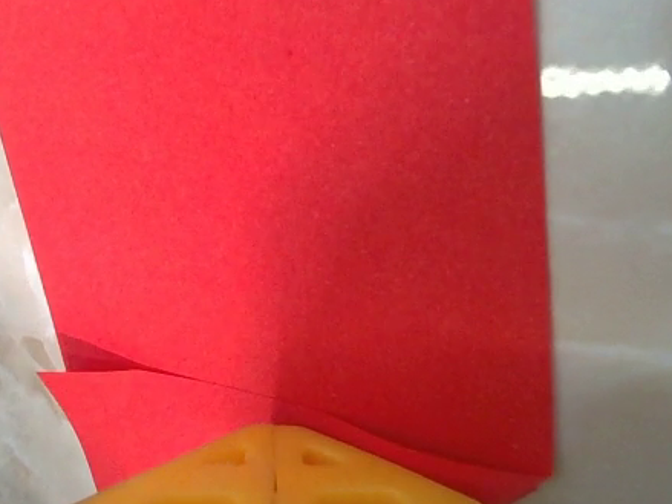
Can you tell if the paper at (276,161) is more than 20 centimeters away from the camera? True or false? False.
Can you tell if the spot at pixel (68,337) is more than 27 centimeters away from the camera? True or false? False.
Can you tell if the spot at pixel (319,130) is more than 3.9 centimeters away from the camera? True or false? True.
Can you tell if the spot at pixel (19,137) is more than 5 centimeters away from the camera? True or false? True.
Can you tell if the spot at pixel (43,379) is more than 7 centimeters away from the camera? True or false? True.
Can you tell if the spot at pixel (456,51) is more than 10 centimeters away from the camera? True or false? False.
